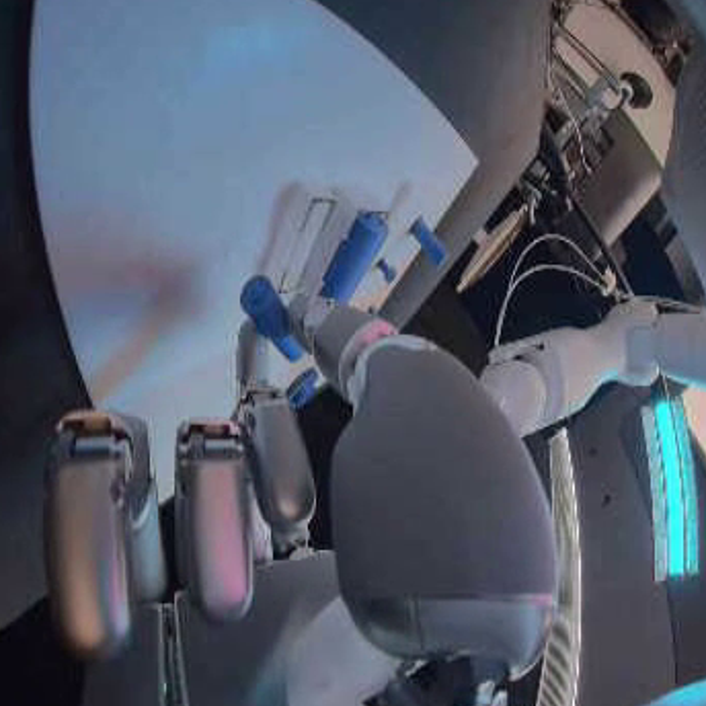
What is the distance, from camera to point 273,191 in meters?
0.124

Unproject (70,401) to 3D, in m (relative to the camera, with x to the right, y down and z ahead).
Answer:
(-0.141, 0.015, 0.090)

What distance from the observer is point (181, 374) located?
0.155 meters

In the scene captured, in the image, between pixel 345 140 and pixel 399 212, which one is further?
pixel 399 212

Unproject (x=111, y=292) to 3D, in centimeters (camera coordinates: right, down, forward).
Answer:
(-9.6, -2.3, 8.3)

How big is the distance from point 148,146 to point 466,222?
536 millimetres

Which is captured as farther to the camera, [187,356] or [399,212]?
[399,212]

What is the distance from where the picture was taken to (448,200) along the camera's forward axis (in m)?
0.316

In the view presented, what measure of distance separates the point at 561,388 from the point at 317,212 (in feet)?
1.257

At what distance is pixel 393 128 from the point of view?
0.509 ft

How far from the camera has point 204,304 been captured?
136 mm

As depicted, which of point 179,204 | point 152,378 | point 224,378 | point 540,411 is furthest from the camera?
point 540,411

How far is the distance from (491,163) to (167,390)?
18.02 inches

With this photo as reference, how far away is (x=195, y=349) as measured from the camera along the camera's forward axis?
153mm

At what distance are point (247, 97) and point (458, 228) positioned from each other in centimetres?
47.8

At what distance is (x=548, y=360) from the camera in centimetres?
34.9

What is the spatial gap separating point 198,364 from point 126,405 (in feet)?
0.172

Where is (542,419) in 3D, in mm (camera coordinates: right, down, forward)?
(271, 67, 338)

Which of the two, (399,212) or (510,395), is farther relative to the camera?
(510,395)

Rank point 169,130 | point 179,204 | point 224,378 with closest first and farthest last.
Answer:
point 169,130 → point 179,204 → point 224,378

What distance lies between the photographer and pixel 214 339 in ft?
0.534

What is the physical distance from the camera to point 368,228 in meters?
0.163

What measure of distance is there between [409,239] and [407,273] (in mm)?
140
